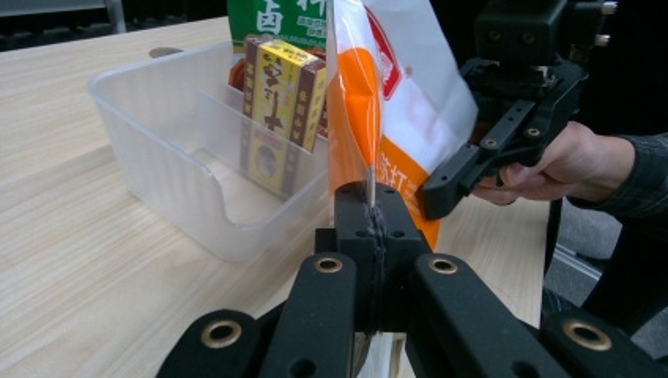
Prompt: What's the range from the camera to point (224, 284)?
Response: Approximately 23.5 cm.

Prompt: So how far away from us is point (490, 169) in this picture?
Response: Approximately 18.6 cm.

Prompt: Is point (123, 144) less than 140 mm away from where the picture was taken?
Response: No.

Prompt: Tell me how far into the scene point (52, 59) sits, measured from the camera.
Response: Approximately 38.8 cm.

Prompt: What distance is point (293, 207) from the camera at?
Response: Approximately 24.9 cm.

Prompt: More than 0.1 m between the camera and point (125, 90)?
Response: Yes.

